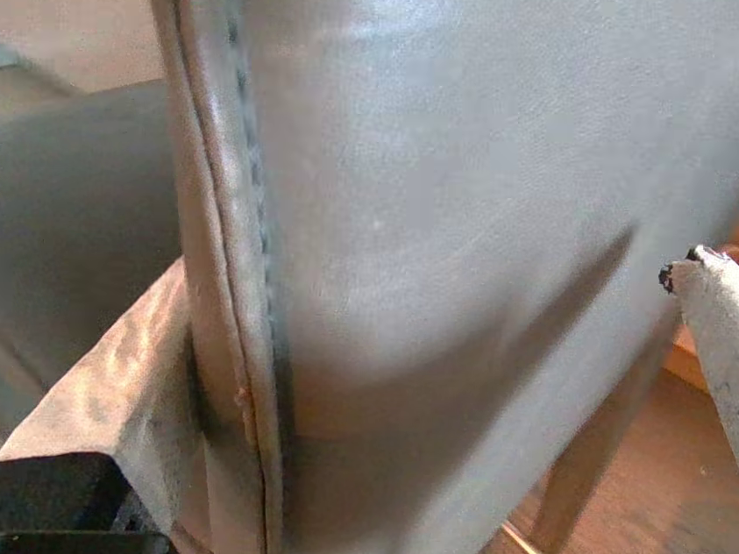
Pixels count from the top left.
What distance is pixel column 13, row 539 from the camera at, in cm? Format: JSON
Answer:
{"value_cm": 6.8}
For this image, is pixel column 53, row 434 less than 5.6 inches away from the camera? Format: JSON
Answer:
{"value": true}
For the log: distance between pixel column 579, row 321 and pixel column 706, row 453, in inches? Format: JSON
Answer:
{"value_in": 36.7}
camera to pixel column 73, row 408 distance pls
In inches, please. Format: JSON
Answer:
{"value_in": 3.4}
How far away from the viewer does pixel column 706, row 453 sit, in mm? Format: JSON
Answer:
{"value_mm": 920}
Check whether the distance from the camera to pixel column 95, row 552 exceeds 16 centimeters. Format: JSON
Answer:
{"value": false}
